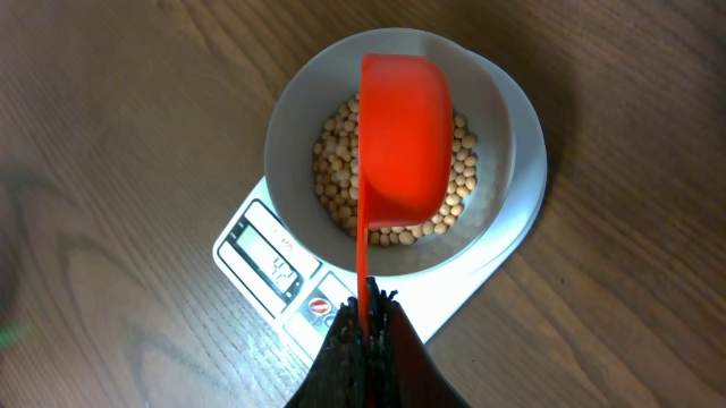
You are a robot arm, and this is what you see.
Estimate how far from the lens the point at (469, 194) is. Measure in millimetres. 199
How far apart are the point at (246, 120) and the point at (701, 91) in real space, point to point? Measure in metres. 0.298
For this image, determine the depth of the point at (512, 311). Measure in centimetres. 23.1
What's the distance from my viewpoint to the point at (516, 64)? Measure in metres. 0.240
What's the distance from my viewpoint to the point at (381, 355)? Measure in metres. 0.070
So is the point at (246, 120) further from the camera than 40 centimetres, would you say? no
